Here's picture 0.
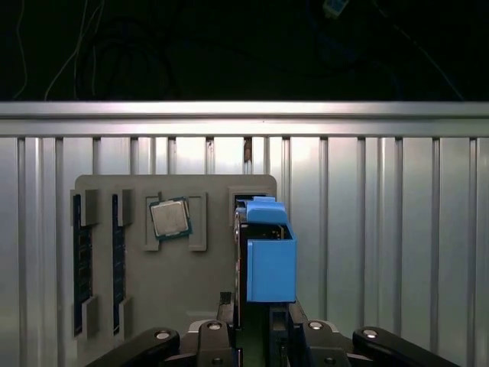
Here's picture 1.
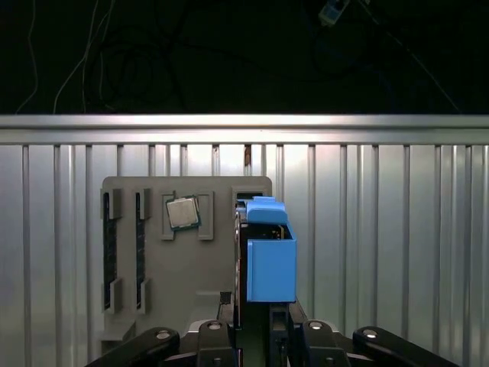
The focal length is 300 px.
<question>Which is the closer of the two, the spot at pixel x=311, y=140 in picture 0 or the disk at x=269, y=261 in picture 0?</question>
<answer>The disk at x=269, y=261 in picture 0 is nearer the lens.</answer>
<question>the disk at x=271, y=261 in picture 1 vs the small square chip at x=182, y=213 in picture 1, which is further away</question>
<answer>The small square chip is farther.</answer>
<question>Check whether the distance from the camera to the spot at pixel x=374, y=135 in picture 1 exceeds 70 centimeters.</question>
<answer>nope</answer>
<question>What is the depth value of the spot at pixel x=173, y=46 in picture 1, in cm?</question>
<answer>The depth is 118.4 centimeters.</answer>
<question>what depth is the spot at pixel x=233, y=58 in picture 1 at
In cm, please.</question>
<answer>Close to 118.2 centimeters.</answer>
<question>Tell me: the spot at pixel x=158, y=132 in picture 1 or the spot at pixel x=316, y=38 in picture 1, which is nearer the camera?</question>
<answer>Going with the spot at pixel x=158, y=132 in picture 1.</answer>
